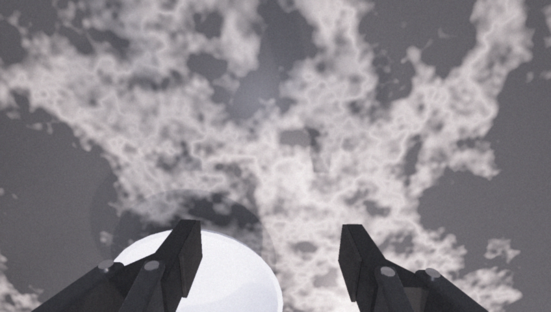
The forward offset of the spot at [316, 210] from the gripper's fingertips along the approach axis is 5.1 centimeters.
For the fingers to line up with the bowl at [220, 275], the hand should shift 3.7 centimeters to the left.
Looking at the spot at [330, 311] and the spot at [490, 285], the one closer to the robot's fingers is the spot at [330, 311].
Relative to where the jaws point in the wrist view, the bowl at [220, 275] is 6.3 centimeters down.
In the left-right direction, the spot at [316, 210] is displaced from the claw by 2.9 centimeters to the right.
